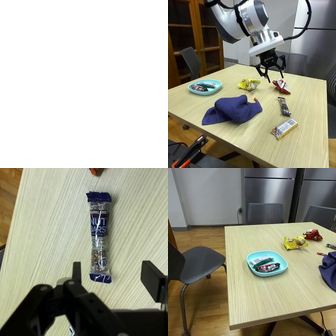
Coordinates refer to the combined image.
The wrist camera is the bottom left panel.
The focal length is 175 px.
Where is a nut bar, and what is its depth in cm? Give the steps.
Position in the image: (99, 232)
Opposite edges: (98, 192), (102, 282)
Apparent size = √((102 − 98)² + (282 − 192)²) = 90 px
True size ≈ 16.2 cm
Distance from the camera = focal length × true size ÷ apparent size = 175 × 16.2 ÷ 90 = 31.5 cm
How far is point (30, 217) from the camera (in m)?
0.388
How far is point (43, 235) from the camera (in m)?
0.383
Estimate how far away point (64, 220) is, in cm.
35.3
